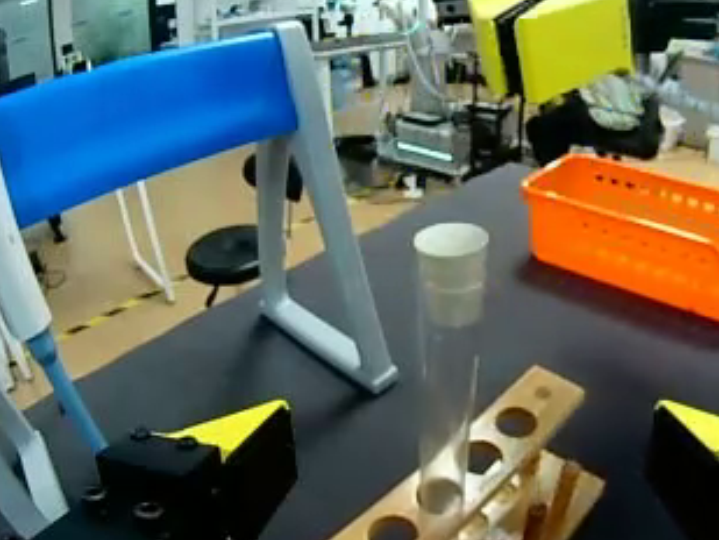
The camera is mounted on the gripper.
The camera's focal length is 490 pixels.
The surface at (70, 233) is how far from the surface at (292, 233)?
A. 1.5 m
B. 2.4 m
A
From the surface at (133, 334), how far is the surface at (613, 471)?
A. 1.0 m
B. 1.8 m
B
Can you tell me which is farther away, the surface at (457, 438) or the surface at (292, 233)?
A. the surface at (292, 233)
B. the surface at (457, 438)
A
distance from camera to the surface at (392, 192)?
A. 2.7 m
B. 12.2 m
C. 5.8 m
A
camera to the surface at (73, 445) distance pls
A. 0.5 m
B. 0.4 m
B
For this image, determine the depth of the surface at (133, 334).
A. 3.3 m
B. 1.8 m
B
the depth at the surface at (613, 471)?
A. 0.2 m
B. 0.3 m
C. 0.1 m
B
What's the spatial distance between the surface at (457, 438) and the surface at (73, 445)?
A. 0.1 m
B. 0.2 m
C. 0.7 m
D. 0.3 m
D
